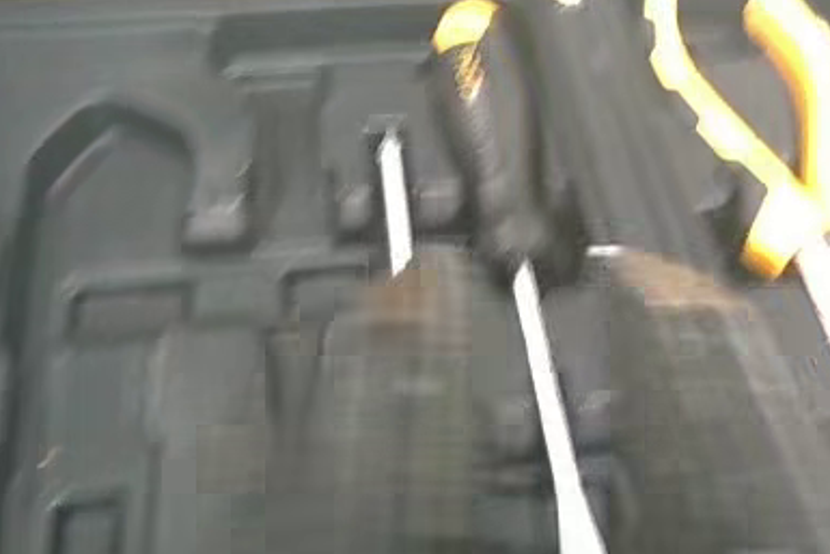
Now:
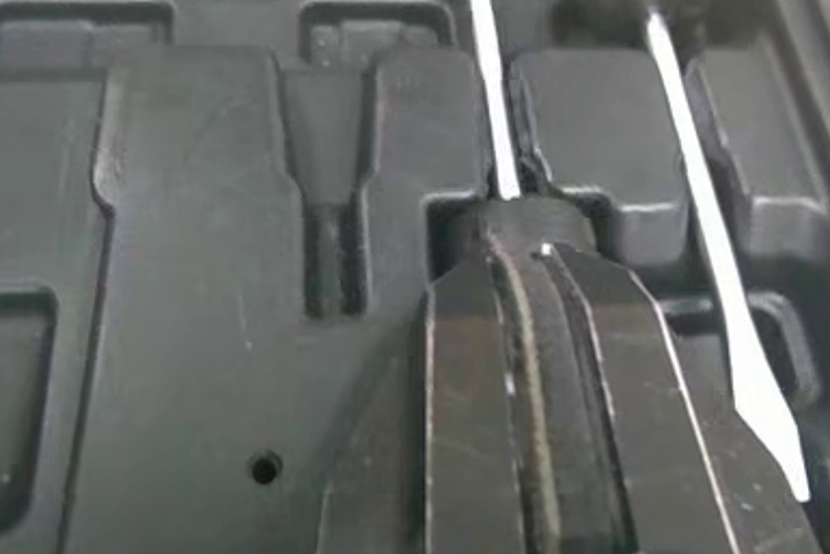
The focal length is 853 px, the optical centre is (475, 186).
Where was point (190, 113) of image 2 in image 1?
[205, 374]
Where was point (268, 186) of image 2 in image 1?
[256, 422]
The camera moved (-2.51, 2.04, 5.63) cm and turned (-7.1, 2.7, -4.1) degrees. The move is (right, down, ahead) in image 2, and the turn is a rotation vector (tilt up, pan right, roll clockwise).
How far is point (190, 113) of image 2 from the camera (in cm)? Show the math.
Same point in image 1: (205, 374)
Lens distortion: small
With the camera's turn undone = (205, 374) rotated by (7.1, -2.7, 4.1) degrees = (156, 247)
Parallax in y = 247 − 113 = 134 px
Pixels from centre = 247 − 186 = 61 px
Depth = (focal length × move down − pixels from centre × move ahead) ÷ parallax = (853 × 2.04 − 61 × 5.63) ÷ 134 = (1740.12 − 343.43) ÷ 134 = 1396.69 ÷ 134 = 10.4 cm
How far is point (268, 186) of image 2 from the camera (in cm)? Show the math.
Same point in image 1: (256, 422)
Lens distortion: small
With the camera's turn undone = (256, 422) rotated by (7.1, -2.7, 4.1) degrees = (206, 297)
Parallax in y = 297 − 186 = 111 px
Pixels from centre = 297 − 186 = 111 px
Depth = (focal length × move down − pixels from centre × move ahead) ÷ parallax = (853 × 2.04 − 111 × 5.63) ÷ 111 = (1740.12 − 624.93) ÷ 111 = 1115.19 ÷ 111 = 10.0 cm
